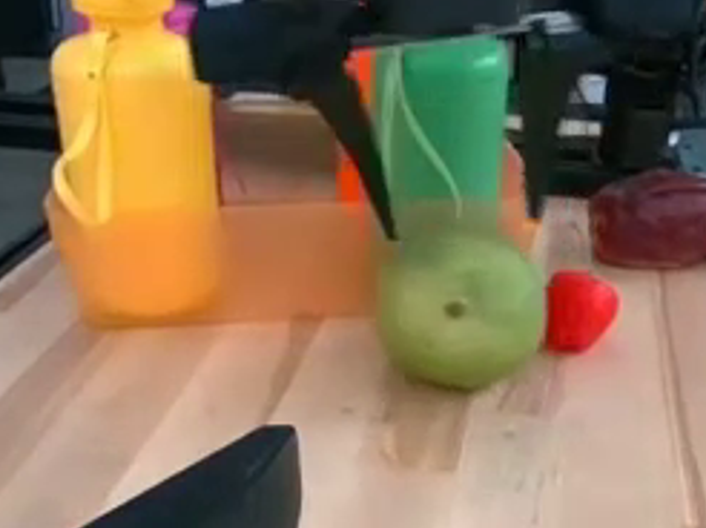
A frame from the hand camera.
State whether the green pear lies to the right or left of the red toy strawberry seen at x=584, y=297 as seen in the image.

left

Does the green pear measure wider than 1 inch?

yes

